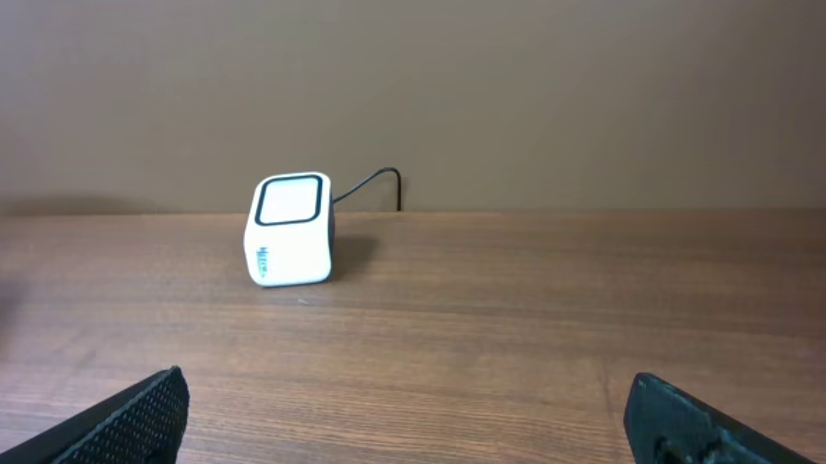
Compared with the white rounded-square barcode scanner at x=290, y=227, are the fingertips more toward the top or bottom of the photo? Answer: bottom
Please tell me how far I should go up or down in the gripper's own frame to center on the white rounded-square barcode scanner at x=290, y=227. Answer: 13.0 cm down
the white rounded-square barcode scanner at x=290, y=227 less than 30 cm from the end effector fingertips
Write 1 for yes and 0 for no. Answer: 0
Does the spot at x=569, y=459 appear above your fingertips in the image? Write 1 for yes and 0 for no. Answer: 0
